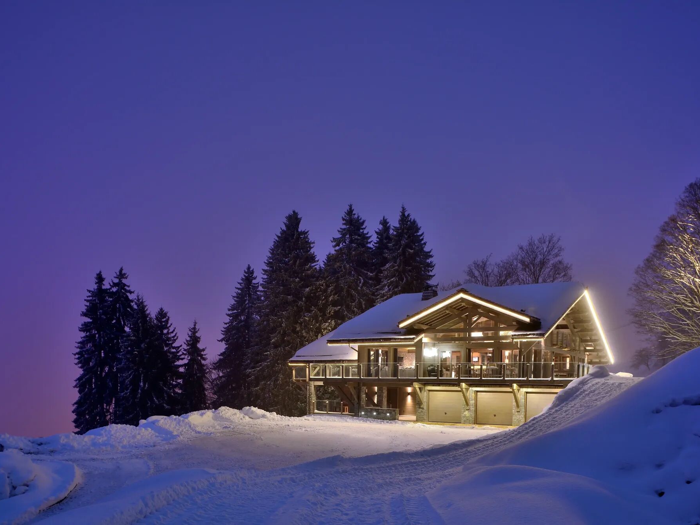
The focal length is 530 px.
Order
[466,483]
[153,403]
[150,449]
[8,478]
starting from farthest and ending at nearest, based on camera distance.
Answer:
[153,403] > [150,449] > [8,478] > [466,483]

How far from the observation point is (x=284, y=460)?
48.6 ft

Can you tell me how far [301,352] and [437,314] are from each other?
1053 cm

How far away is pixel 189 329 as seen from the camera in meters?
49.6

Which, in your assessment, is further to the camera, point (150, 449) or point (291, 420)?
point (291, 420)

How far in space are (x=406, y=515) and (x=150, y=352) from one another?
128 ft

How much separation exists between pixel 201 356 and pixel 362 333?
22.1 m

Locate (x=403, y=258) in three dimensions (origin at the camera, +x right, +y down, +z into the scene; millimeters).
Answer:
(5588, -440, 55022)

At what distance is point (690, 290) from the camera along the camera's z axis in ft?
94.2

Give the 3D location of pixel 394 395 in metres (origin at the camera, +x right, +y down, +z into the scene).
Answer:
(2.92, 8.78, 34.95)

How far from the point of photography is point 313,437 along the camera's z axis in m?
21.0

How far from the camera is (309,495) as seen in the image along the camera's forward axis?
989 centimetres

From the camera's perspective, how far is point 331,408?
34.7 metres

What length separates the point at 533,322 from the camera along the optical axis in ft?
89.7

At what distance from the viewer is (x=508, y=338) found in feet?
94.4

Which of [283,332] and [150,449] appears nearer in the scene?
[150,449]

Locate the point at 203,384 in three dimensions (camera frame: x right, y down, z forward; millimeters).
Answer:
(-13692, 11438, 49290)

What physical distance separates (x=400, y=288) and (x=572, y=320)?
71.5ft

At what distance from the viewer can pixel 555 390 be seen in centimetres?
2629

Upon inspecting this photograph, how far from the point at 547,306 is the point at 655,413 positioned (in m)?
20.3

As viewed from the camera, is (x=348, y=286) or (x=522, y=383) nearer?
(x=522, y=383)

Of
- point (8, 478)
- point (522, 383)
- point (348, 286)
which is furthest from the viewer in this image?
point (348, 286)

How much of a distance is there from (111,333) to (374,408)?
98.7 feet
